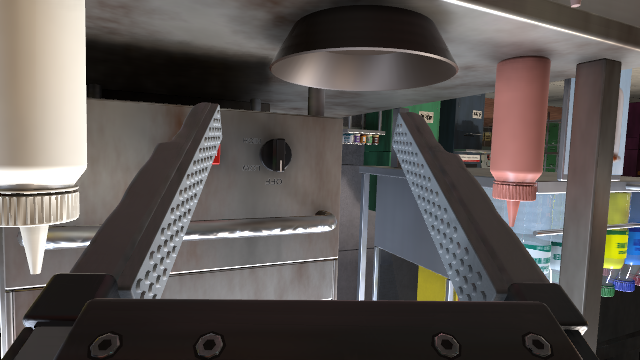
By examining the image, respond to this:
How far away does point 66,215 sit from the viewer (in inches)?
9.11

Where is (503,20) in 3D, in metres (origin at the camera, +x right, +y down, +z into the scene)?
(0.161, -0.140, 0.320)

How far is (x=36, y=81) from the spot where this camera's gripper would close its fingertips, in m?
0.165

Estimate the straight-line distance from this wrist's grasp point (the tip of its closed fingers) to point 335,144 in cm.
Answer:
34.2

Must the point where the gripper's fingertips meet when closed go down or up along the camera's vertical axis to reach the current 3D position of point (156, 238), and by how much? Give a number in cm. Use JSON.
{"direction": "down", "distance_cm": 4.0}

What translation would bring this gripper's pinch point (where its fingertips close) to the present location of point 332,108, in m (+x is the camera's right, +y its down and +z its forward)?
(0.038, -0.165, 0.806)

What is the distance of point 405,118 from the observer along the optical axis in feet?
0.519

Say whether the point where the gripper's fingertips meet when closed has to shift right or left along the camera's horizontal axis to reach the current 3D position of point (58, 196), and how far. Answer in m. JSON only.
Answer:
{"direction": "left", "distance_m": 0.157}

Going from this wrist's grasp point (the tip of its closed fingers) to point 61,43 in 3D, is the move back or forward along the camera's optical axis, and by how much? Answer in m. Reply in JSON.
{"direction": "forward", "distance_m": 0.050}

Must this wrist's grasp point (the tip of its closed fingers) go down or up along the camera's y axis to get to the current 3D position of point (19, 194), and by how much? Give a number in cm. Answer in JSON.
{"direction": "down", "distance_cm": 3.4}

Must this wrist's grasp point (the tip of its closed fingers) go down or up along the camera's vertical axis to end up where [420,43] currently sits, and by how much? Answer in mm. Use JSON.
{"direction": "up", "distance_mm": 83}

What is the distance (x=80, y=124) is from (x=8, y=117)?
3.6 cm

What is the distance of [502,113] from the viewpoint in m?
0.439

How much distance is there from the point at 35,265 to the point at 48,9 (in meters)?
0.157

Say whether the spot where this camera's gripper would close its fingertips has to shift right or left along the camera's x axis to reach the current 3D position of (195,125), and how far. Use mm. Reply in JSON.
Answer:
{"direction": "left", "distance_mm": 42}

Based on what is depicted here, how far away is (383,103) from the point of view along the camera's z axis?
0.849m

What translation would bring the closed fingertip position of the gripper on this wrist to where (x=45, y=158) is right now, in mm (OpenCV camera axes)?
(-156, 13, 47)

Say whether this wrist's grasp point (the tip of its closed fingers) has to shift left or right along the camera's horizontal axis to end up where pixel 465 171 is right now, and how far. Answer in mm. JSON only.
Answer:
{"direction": "right", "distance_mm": 54}

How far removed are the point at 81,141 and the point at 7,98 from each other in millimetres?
43

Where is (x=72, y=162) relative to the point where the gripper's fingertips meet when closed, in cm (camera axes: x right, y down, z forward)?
(-14.9, 1.4, 6.1)
